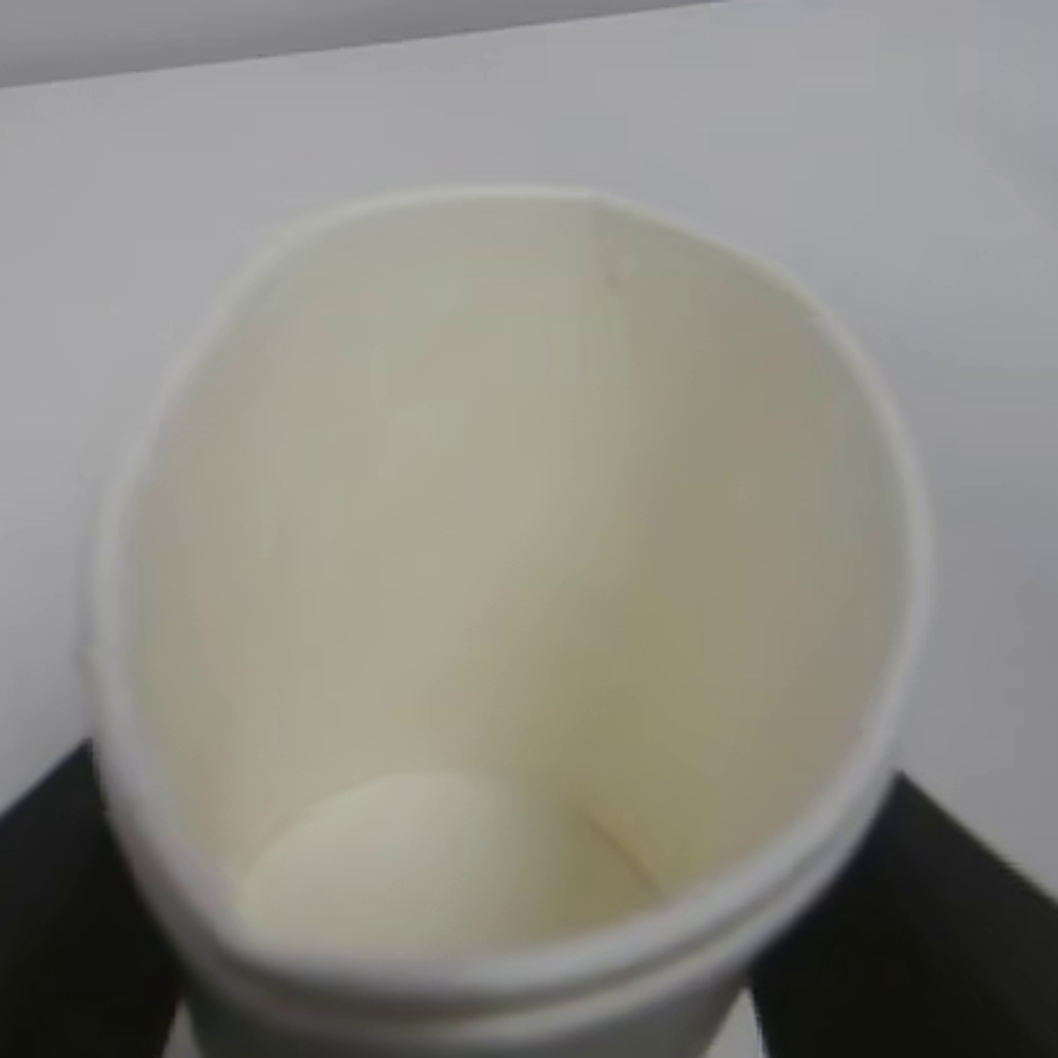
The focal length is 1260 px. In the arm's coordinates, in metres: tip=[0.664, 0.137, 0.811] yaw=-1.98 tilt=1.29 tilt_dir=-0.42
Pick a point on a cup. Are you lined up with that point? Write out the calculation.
Cup: at (518, 570)
Where the gripper would land, going straight down: (466, 972)
Error right in the image ≈ 0.004 m
Error up in the image ≈ 0.026 m
Image right, in the arm's axes = (cos(yaw), sin(yaw)) = (cos(-1.98), sin(-1.98)) = (-0.398, -0.917)
Image up, in the arm's axes = (-sin(yaw), cos(yaw)) = (0.917, -0.398)
Move = error right * image right + error up * image up = 0.004 * (-0.398, -0.917) + 0.026 * (0.917, -0.398) = (0.022, -0.014) m
New position = tip + move = (0.664, 0.137) + (0.022, -0.014) = (0.686, 0.123) m
Distance to move = sqrt(0.022^2 + (-0.014)^2) = 0.026 m
Lined up (within 0.02 m)? 0.026 >= 0.02, so no
